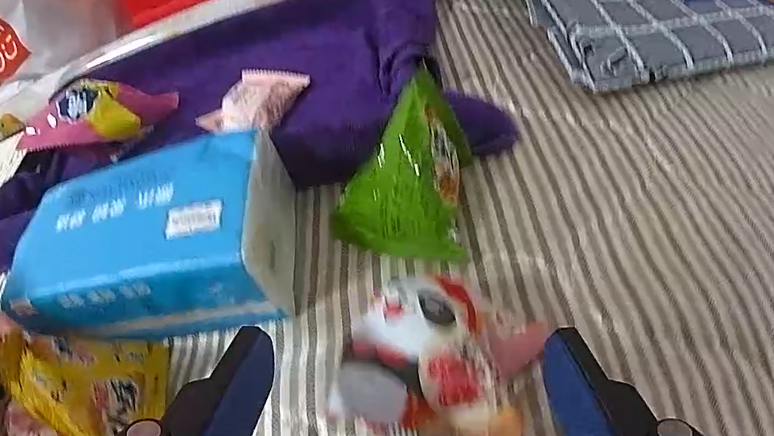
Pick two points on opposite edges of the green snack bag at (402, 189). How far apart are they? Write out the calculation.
Real size ≈ 8.1 cm
Edge pixels: (398, 255), (409, 80)
Size in the image = √((409 − 398)² + (255 − 80)²) = 175 px
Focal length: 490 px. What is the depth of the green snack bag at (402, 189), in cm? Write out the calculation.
Depth = focal length × real size / size in the image = 490 × 8.1 / 175 = 22.7 cm
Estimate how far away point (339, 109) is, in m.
0.309
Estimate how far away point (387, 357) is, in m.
0.151
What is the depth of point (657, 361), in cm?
17.3
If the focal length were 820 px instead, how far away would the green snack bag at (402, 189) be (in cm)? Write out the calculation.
Depth = focal length × real size / size in the image = 820 × 8.1 / 175 = 38.0 cm
